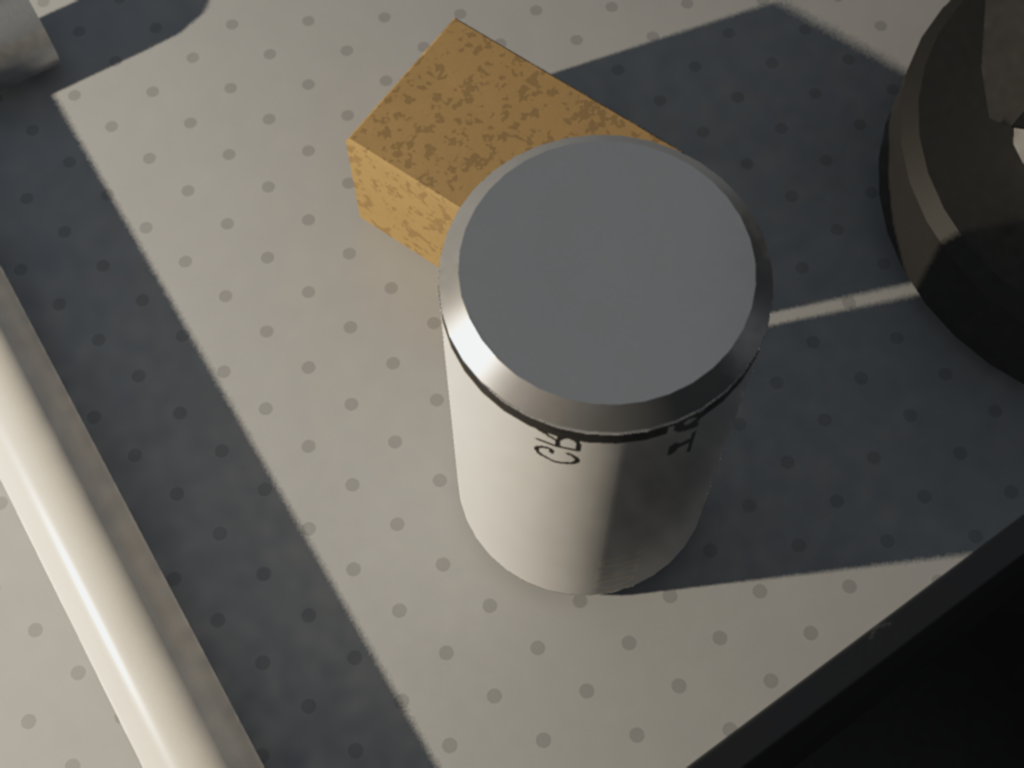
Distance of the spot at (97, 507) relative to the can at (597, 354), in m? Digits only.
0.156
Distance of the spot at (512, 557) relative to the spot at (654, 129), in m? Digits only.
0.146
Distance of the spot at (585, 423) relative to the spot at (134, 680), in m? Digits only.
0.143
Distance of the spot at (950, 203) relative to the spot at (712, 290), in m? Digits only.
0.136
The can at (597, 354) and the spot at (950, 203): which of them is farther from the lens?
spot at (950, 203)
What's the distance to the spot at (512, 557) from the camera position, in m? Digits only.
0.376
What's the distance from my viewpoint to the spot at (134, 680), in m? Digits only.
0.358
